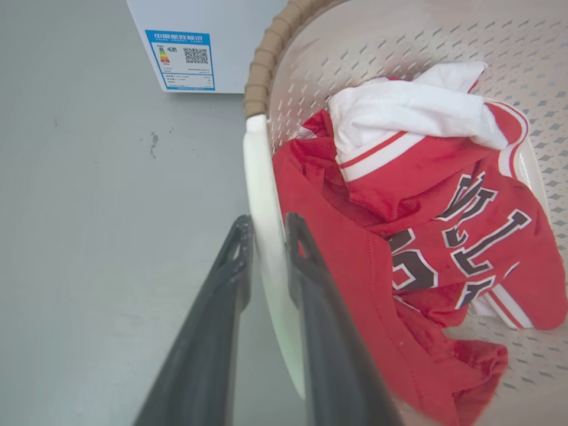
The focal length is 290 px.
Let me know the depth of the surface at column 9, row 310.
361 millimeters

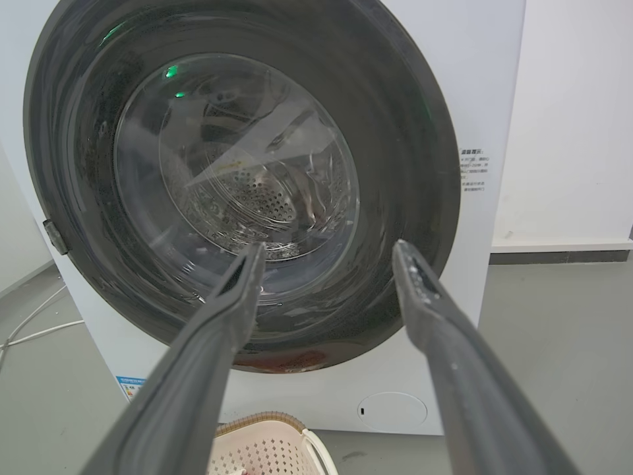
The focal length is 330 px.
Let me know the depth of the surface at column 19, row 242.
1103 millimeters

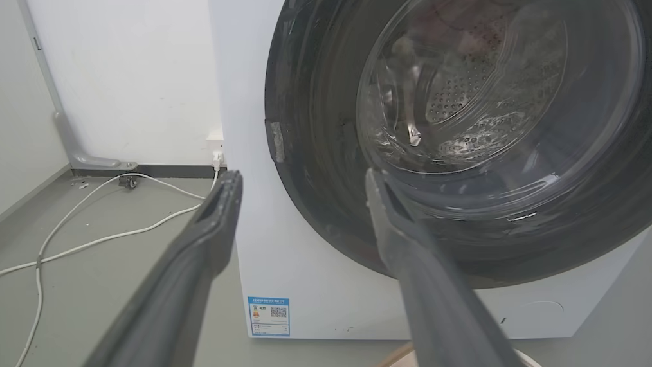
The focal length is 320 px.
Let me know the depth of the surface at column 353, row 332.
602 millimeters

